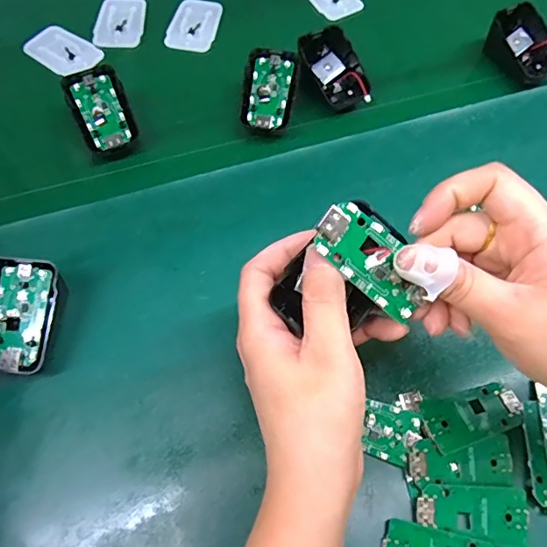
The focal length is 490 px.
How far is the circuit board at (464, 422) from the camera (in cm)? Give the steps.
Edge pixels: (423, 429), (522, 404)
Real size ≈ 6.3 cm
Size in pixels = √((522 - 423)² + (429 - 404)²) = 102 px
Depth = focal length × real size / size in pixels = 490 × 6.3 / 102 = 30.3 cm
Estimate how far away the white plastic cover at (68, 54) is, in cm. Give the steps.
Edge pixels: (38, 32), (92, 68)
Real size ≈ 6.0 cm
Size in pixels = √((92 - 38)² + (68 - 32)²) = 65 px
Depth = focal length × real size / size in pixels = 490 × 6.0 / 65 = 45.2 cm
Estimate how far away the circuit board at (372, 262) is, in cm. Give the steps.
Edge pixels: (323, 215), (422, 302)
Real size ≈ 6.1 cm
Size in pixels = √((422 - 323)² + (302 - 215)²) = 132 px
Depth = focal length × real size / size in pixels = 490 × 6.1 / 132 = 22.6 cm
